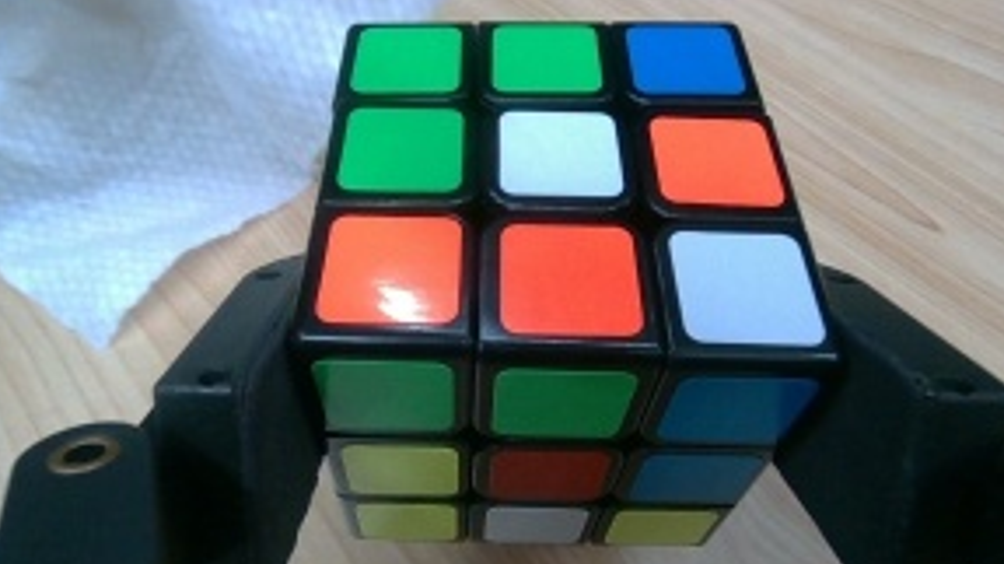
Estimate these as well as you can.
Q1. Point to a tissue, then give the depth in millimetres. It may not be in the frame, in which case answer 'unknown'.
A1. x=138, y=82, 190 mm

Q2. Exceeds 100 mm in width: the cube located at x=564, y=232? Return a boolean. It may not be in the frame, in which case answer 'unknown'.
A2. false

